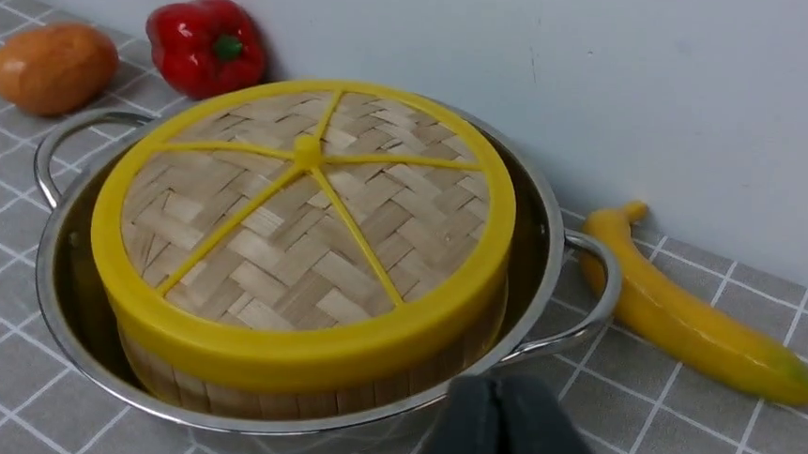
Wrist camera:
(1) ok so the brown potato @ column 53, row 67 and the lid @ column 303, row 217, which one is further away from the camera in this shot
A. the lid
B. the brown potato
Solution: B. the brown potato
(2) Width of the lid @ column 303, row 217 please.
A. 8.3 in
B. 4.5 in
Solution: A. 8.3 in
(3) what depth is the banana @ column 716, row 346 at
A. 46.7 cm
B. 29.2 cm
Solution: A. 46.7 cm
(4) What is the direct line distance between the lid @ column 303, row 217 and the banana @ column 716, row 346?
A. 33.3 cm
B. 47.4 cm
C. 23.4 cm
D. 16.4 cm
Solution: C. 23.4 cm
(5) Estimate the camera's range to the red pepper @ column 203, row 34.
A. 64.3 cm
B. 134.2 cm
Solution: A. 64.3 cm
